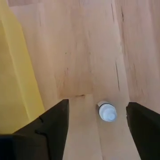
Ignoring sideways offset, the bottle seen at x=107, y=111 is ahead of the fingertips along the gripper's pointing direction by 3 cm.
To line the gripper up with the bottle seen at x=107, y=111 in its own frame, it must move 2 cm down.
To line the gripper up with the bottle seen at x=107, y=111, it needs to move 1 cm to the right.
